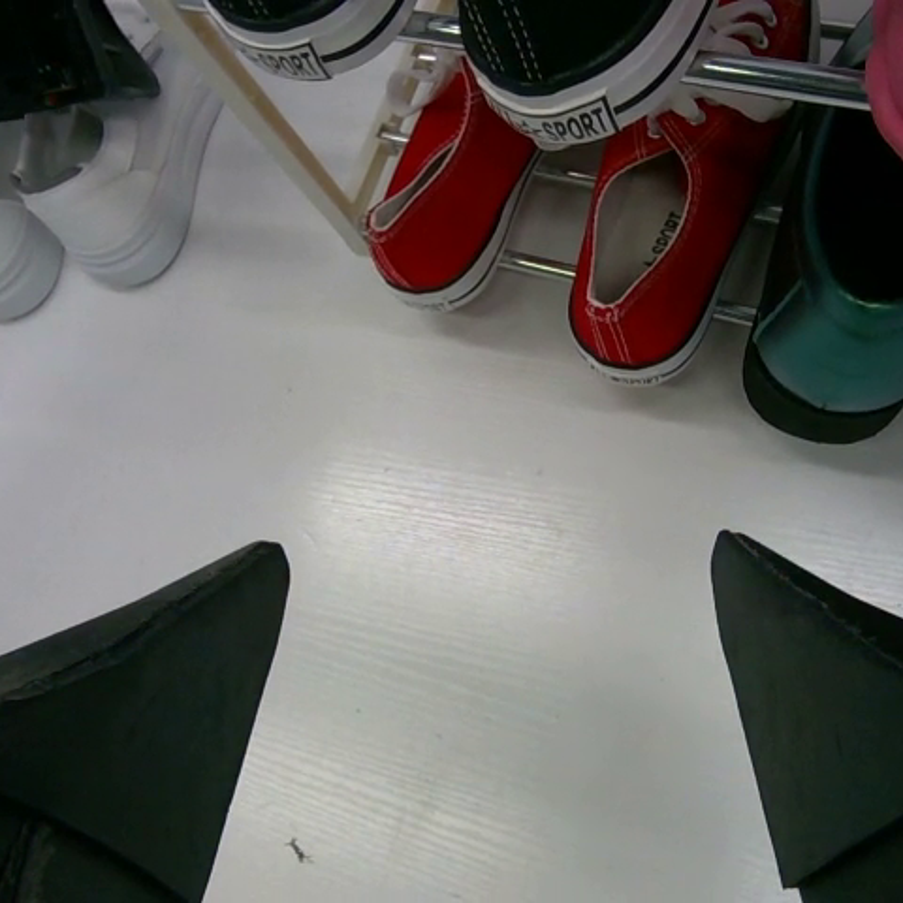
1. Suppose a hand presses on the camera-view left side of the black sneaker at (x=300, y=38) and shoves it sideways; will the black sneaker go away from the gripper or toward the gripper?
toward the gripper
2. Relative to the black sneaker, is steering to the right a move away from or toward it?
away from
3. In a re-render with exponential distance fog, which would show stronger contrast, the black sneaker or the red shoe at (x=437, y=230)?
the black sneaker
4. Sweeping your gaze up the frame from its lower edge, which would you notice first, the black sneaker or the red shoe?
the red shoe
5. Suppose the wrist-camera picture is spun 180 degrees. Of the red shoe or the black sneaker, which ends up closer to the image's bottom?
the black sneaker
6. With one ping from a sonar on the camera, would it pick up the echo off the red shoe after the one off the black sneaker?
yes
